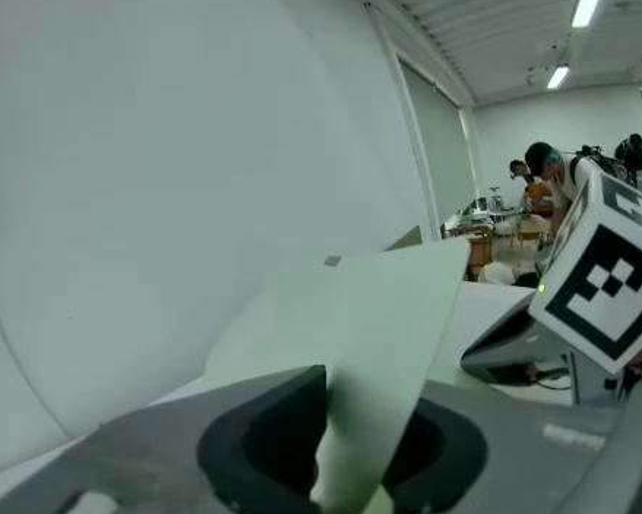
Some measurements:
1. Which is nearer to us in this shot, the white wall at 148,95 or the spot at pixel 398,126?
The white wall at 148,95, I think.
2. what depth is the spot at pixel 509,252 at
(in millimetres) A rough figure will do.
That's 2412 mm.
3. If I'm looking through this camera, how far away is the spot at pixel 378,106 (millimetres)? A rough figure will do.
I'd say 1028 mm.
